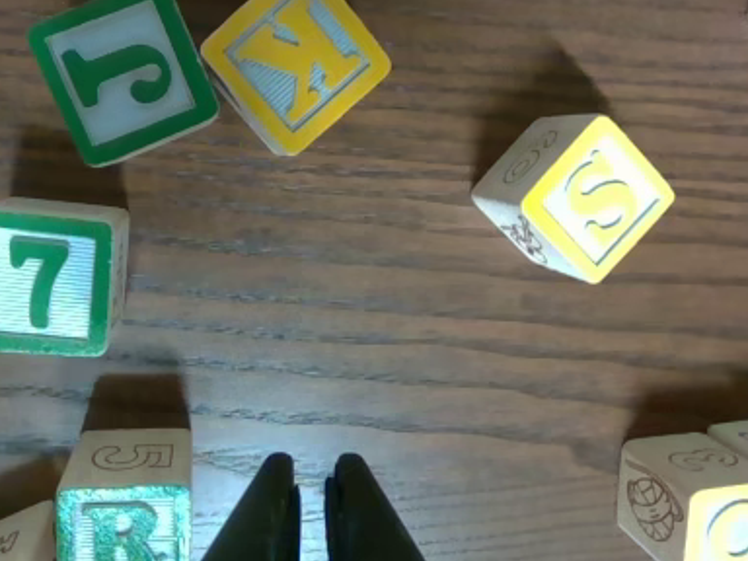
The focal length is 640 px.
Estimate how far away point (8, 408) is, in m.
0.167
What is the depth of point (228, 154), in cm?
16.4
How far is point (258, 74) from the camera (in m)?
0.132
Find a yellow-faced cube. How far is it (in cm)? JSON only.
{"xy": [571, 193], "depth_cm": 14.8}
